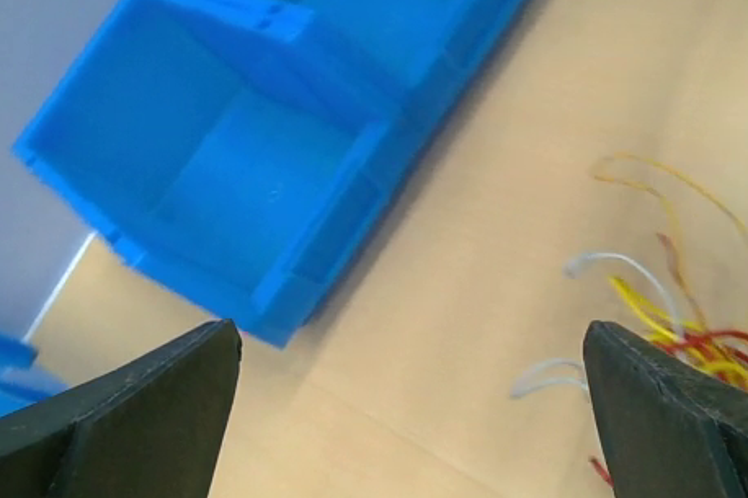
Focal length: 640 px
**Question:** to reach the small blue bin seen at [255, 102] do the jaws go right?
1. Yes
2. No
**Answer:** 2

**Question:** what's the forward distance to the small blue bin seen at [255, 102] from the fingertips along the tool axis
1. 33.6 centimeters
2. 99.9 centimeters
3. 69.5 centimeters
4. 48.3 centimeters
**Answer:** 1

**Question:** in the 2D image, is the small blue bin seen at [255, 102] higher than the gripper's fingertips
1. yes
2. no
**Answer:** 1

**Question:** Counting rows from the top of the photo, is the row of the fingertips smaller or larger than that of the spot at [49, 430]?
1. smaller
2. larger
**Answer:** 1

